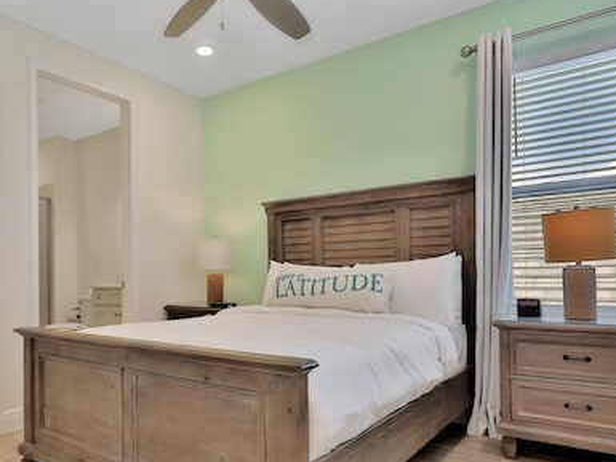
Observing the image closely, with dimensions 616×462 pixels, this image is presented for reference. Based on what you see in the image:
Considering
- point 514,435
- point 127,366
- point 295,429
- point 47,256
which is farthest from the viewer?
point 47,256

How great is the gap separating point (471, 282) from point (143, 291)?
2.47 meters

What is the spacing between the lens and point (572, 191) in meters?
3.18

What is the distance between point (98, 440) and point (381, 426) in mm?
1162

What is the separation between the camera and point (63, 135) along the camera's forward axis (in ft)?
18.8

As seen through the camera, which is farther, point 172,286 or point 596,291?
point 172,286

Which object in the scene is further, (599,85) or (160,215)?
(160,215)

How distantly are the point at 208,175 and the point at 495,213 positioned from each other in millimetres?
2611

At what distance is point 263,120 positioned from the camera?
170 inches

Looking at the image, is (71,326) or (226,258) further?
(226,258)

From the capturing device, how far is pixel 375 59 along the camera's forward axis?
3813mm

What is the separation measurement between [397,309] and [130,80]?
277cm

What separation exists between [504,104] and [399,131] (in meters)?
0.75

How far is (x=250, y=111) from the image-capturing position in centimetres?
440

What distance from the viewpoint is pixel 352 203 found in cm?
373

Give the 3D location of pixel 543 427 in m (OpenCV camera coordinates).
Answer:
(1.15, 0.99, 2.59)

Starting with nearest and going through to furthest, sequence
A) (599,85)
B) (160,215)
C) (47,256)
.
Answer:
(599,85), (160,215), (47,256)

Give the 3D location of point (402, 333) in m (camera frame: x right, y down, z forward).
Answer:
(0.43, 0.49, 2.37)

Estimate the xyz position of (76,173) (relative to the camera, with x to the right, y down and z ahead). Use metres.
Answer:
(-2.97, -0.74, 5.92)

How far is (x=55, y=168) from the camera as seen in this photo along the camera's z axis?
5892mm

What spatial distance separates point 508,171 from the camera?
121 inches

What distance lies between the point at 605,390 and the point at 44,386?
2.65m

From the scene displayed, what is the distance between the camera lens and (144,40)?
11.6ft
